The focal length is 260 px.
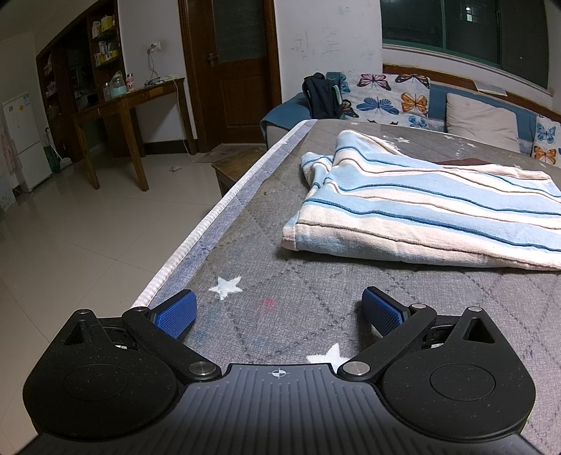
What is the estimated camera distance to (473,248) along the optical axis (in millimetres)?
157

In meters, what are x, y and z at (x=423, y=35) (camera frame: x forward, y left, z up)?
(1.677, -1.355, 1.846)

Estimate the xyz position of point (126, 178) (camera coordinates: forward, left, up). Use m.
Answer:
(2.050, 1.387, 0.475)

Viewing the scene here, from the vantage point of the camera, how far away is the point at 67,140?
269.6 centimetres

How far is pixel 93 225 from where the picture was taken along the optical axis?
1.485 metres

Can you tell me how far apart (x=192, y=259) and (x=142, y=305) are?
0.057 metres

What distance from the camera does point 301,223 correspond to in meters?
0.183

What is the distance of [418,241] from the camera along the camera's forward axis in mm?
168

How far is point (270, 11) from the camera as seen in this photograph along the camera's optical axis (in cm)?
145.6

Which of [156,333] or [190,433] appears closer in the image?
[190,433]

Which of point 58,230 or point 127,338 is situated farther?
point 58,230

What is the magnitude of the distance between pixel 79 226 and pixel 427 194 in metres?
2.038

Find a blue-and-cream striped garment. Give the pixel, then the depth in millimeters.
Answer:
(421,207), 198 millimeters

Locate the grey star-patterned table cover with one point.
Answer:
[281, 245]

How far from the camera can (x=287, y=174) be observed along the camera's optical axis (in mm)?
313

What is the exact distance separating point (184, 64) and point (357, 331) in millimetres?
2474

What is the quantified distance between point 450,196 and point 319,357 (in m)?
0.196

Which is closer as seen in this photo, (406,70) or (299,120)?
(299,120)

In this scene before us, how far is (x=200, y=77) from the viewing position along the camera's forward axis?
1982 millimetres
